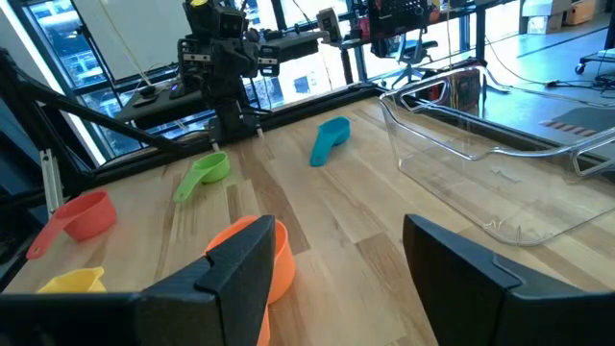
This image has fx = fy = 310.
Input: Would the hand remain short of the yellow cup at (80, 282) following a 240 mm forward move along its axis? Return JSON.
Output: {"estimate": false}
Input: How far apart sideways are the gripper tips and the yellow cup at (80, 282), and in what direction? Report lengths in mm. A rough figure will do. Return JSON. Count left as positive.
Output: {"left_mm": 272}
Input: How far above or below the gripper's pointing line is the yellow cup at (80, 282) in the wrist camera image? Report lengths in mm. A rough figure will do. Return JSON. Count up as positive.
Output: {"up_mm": -178}
